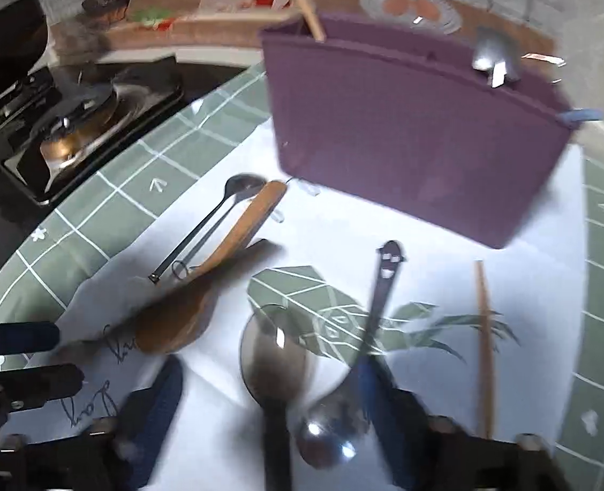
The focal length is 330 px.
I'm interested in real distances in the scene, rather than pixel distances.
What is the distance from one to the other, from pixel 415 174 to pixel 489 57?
0.339 feet

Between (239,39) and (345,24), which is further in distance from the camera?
(239,39)

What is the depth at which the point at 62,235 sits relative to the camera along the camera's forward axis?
0.201 m

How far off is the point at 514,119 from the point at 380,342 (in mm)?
136

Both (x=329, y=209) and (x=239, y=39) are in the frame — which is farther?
(x=239, y=39)

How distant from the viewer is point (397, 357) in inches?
6.23

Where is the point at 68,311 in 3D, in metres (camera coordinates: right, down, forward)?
(-0.152, 0.040, 0.172)

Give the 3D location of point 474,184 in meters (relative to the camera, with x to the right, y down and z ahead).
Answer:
(0.101, -0.037, 0.172)

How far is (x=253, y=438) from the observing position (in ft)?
0.440

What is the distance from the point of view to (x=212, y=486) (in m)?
0.119

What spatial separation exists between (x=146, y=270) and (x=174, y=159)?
4.25 inches

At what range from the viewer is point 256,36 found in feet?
1.333

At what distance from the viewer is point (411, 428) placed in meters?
0.073

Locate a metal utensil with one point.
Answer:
[492,53]

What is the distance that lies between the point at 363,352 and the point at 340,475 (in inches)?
2.50

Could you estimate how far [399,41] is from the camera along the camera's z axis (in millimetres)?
192

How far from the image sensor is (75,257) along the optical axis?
0.193 metres

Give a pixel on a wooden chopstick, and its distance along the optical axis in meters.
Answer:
(484, 339), 0.161 meters

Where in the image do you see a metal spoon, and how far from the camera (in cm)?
(375, 329), 16.9 cm

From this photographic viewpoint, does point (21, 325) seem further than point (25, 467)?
Yes

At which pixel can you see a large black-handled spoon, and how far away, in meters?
[276, 366], 0.157 meters
